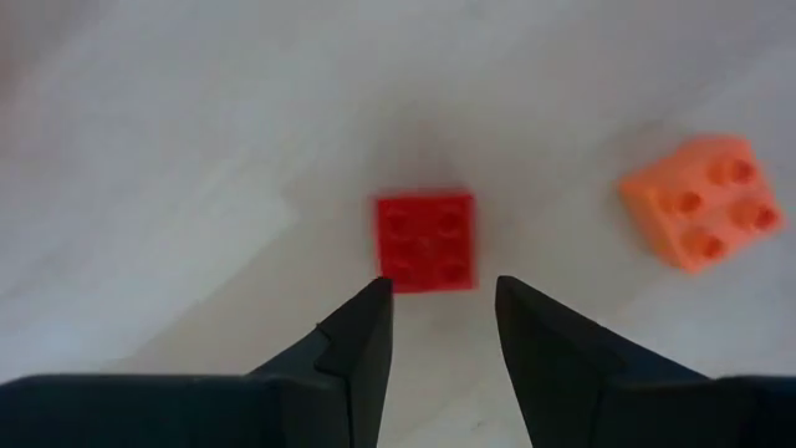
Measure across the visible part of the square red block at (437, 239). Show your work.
Actual size ~ 3.0 cm
Endpoints: (377, 243), (475, 238)
Size in pixels = sqrt((475 - 377)**2 + (243 - 238)**2) = 98 px
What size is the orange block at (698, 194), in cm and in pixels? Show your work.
Actual size ~ 3.6 cm
Endpoints: (674, 151), (731, 253)
Size in pixels = sqrt((731 - 674)**2 + (253 - 151)**2) = 117 px
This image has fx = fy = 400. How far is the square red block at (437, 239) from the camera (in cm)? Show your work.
Depth = focal length * actual size / size in pixels = 400 * 3.0 / 98 = 12.2 cm
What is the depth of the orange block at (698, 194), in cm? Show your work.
Depth = focal length * actual size / size in pixels = 400 * 3.6 / 117 = 12.3 cm
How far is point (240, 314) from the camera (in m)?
0.151
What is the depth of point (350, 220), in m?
0.142
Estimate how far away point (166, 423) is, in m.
0.036
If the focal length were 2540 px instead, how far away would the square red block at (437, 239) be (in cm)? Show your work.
Depth = focal length * actual size / size in pixels = 2540 * 3.0 / 98 = 77.8 cm
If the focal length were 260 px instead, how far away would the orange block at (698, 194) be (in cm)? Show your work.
Depth = focal length * actual size / size in pixels = 260 * 3.6 / 117 = 8.0 cm
